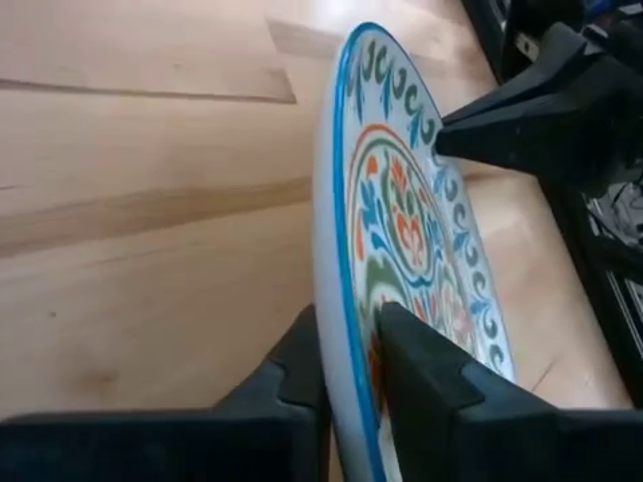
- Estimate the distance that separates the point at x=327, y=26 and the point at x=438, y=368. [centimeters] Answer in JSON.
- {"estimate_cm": 21}
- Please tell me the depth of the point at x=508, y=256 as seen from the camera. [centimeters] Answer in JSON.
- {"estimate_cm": 30}
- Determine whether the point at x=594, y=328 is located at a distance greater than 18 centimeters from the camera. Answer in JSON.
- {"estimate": true}
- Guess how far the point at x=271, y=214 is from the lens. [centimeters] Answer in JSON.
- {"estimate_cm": 16}
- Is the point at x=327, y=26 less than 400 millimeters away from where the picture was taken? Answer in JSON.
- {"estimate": true}
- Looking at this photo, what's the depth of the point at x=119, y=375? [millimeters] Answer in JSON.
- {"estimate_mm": 107}
